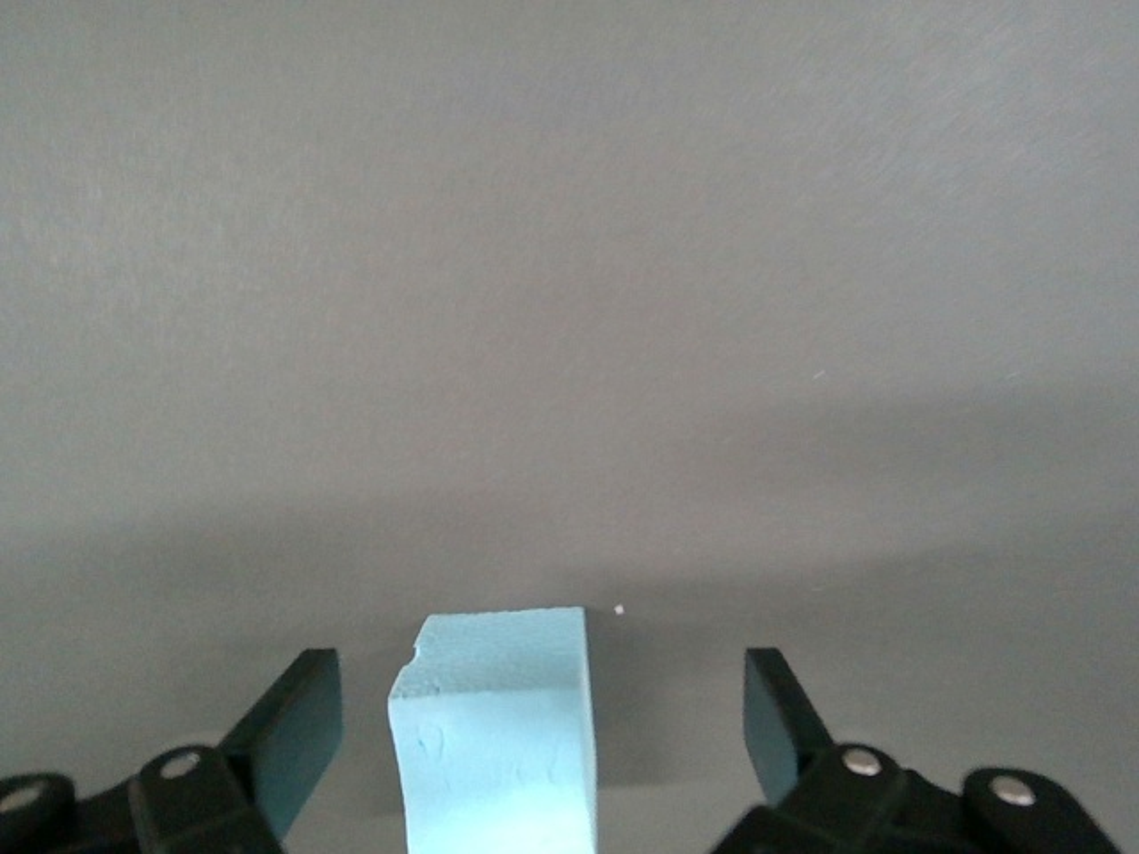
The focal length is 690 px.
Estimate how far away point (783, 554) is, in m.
0.253
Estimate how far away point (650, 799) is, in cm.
26.9
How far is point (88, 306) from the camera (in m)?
0.239
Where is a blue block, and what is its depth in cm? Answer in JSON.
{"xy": [488, 710], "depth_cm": 19.1}
